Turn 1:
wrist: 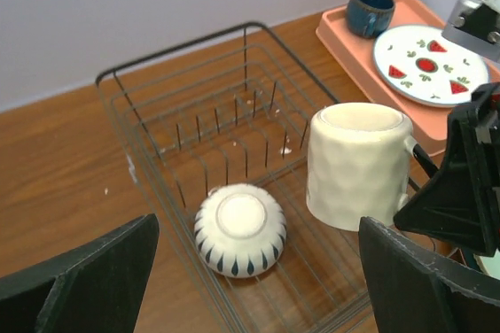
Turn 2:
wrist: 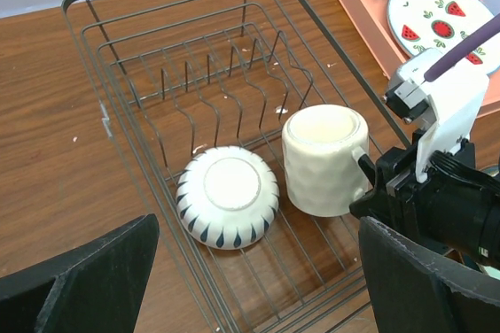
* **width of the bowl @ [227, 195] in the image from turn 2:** 10 centimeters
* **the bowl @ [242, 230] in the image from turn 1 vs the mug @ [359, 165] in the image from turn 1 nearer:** the mug
